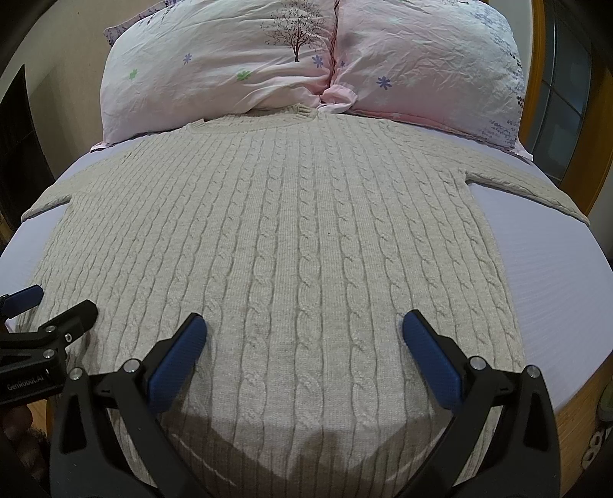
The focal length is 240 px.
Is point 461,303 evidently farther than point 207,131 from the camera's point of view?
No

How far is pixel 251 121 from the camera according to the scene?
333mm

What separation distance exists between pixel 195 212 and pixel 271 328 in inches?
4.45

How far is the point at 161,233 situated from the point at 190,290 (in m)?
0.062

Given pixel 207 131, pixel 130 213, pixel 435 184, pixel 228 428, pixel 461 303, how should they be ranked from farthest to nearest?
pixel 207 131 > pixel 435 184 > pixel 130 213 > pixel 461 303 > pixel 228 428

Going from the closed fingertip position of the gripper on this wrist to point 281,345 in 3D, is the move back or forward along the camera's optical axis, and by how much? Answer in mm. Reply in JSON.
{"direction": "back", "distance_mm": 25}

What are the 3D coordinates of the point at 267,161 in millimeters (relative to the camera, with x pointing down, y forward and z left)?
(-88, 222, 39)

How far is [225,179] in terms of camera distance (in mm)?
201

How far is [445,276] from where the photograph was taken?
0.129m

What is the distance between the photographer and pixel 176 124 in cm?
34.8

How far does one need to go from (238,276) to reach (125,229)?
0.400 feet

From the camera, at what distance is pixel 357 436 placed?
0.075 metres

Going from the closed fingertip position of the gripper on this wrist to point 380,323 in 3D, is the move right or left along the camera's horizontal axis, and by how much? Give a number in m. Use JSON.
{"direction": "right", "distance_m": 0.037}

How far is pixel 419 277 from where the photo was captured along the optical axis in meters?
0.129

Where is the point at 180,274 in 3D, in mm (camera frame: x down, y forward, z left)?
(15, 129, 77)

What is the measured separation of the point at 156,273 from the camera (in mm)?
128

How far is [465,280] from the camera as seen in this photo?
0.414ft

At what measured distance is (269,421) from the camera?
80 mm

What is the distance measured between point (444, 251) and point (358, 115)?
1.097 feet

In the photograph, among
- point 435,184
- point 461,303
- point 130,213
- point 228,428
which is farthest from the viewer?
point 435,184

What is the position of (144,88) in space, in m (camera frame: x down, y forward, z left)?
(-0.307, 0.285, 0.307)

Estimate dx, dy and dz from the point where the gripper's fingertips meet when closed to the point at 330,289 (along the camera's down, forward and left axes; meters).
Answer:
(-0.015, -0.004, -0.012)

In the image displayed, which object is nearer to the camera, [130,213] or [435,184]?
[130,213]

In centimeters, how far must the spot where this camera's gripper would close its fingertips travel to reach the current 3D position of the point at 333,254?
3.9

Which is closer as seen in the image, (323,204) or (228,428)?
(228,428)

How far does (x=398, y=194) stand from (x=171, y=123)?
0.416m

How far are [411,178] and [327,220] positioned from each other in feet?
0.360
